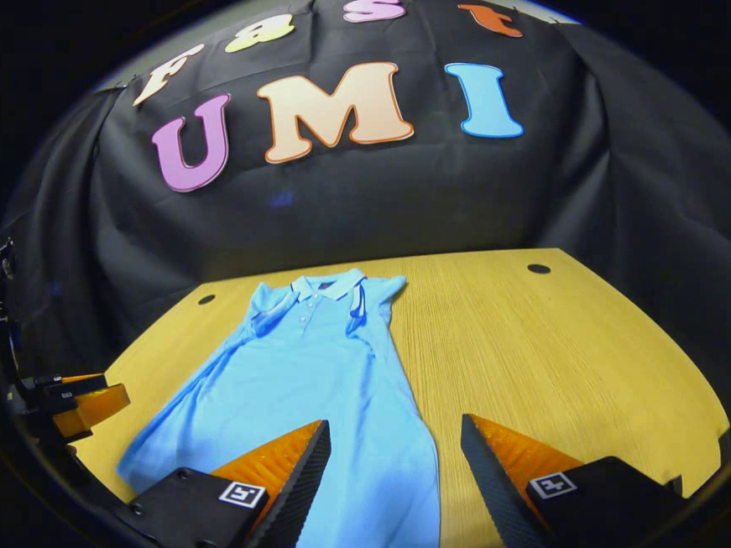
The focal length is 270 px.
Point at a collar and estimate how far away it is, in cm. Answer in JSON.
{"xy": [344, 279], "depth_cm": 58.0}
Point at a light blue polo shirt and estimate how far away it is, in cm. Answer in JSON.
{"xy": [303, 367], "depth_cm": 35.4}
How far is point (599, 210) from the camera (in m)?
0.599
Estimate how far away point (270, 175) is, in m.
0.541
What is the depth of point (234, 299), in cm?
59.6
